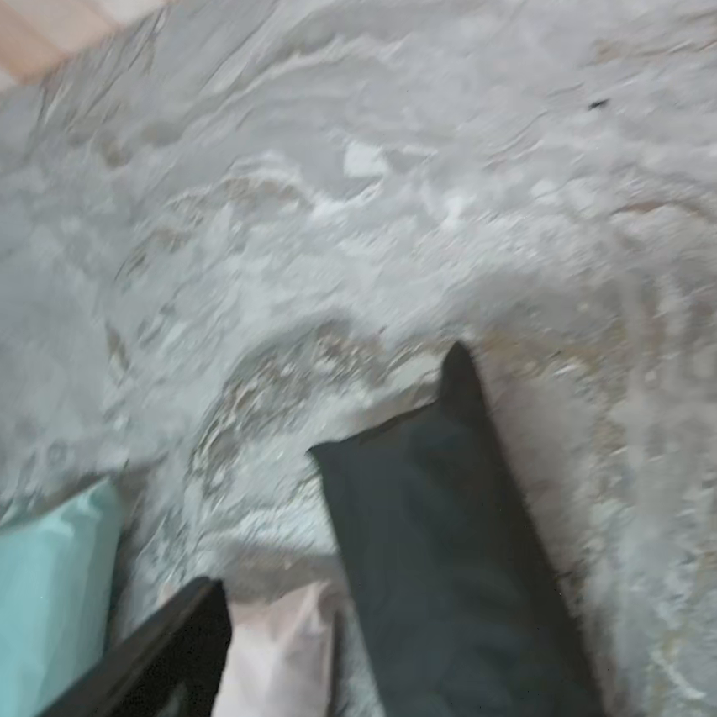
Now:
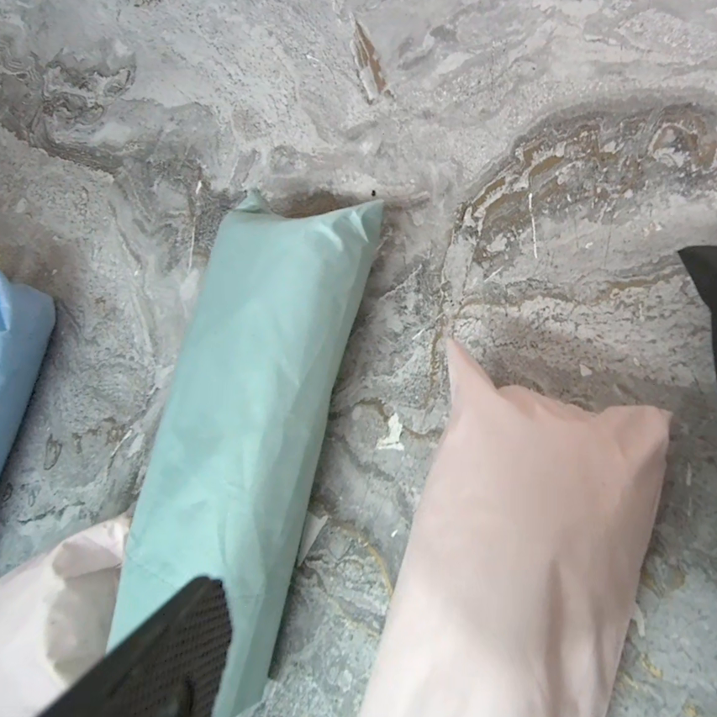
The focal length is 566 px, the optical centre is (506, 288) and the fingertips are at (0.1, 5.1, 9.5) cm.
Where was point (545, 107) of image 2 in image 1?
[241, 350]
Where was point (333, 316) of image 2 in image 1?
[72, 597]
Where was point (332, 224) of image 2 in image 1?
[61, 516]
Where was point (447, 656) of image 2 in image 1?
out of view
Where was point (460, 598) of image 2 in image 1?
out of view
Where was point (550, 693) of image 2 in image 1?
out of view
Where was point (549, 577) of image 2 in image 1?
out of view
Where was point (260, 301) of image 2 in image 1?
[2, 610]
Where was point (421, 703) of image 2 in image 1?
out of view
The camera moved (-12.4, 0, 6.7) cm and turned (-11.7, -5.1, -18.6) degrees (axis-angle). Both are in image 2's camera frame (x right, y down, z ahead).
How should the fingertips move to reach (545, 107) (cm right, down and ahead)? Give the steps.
In image 1: (241, 350)
Lens distortion: small
Corrected for the turn = (241, 350) rotated by (11.7, 5.1, 18.6) degrees = (309, 158)
Shift in x = 309 − 545 = -236 px
Pixels from centre = 309 − 506 = -197 px
Depth = (focal length × move right − pixels from centre × move ahead) ÷ shift = (566 × (-12.4) − (-197) × 6.7) ÷ (-236) = (-7018.4 − (-1319.9)) ÷ (-236) = -5698.5 ÷ (-236) = 24.1 cm
Right of the camera ≈ 1.7 cm
Down from the camera ≈ -7.2 cm
From the fingertips = (right, down, depth) − fingertips = (1.7, -7.2, 24.1) − (0.1, 5.1, 9.5) = (1.6, -12.3, 14.6) cm
If I closed now, would that point be between the fingertips? no
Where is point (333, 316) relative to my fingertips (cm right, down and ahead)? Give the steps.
In image 1: (72, 597)
Lens distortion: small
Corrected for the turn = (72, 597) rotated by (11.7, 5.1, 18.6) degrees = (120, 324)
Shift in x = 120 − 333 = -213 px
Pixels from centre = 120 − 506 = -386 px
Depth = (focal length × move right − pixels from centre × move ahead) ÷ shift = (566 × (-12.4) − (-386) × 6.7) ÷ (-213) = (-7018.4 − (-2586.2)) ÷ (-213) = -4432.2 ÷ (-213) = 20.8 cm
Right of the camera = (x − centre x) × depth ÷ focal length = (333 − 506) × 20.8 ÷ 566 = -6.4 cm
Down from the camera = (y − centre y) × depth ÷ focal length = (316 − 288) × 20.8 ÷ 566 = 1.0 cm
From the fingertips = (right, down, depth) − fingertips = (-6.4, 1.0, 20.8) − (0.1, 5.1, 9.5) = (-6.5, -4.1, 11.3) cm
If I closed now, would that point be between the fingertips? no
